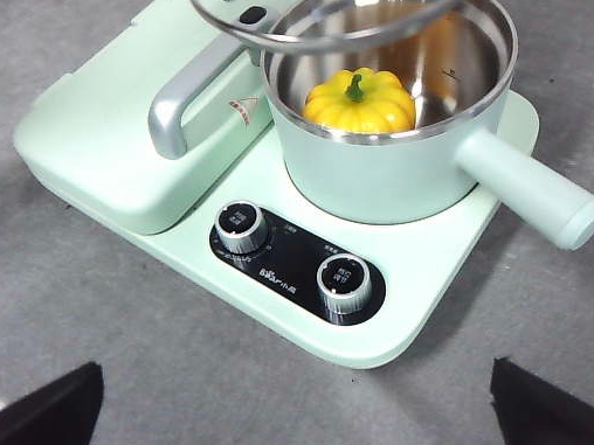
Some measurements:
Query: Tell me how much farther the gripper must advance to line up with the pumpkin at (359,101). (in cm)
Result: The pumpkin at (359,101) is 26.3 cm ahead.
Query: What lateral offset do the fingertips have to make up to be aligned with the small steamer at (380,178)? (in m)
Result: I'd say 0.050 m right.
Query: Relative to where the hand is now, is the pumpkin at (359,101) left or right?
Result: I'd say right.
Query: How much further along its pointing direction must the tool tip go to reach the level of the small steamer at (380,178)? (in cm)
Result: Roughly 20.7 cm ahead of the tips.
